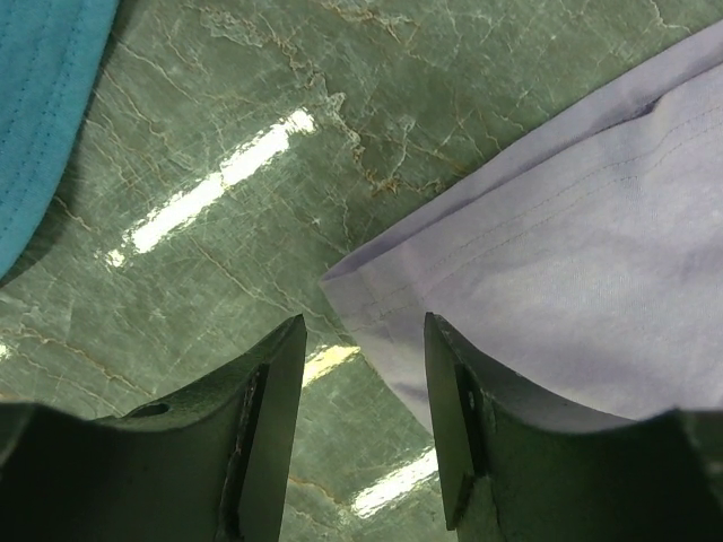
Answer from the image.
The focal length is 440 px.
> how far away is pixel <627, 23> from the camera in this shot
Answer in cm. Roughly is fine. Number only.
15
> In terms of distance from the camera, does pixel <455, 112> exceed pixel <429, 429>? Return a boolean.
False
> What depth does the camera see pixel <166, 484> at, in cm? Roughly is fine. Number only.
5
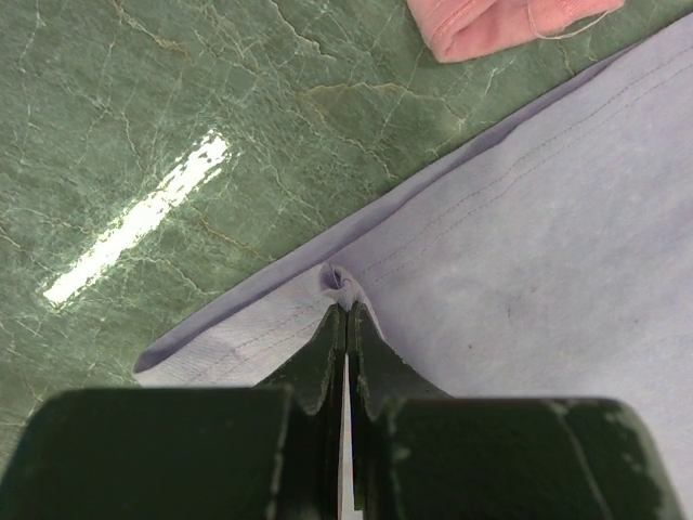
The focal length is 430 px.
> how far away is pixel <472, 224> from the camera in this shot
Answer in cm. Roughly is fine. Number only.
17
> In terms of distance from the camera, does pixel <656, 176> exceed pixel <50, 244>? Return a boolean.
True
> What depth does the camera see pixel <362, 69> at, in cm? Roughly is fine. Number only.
15
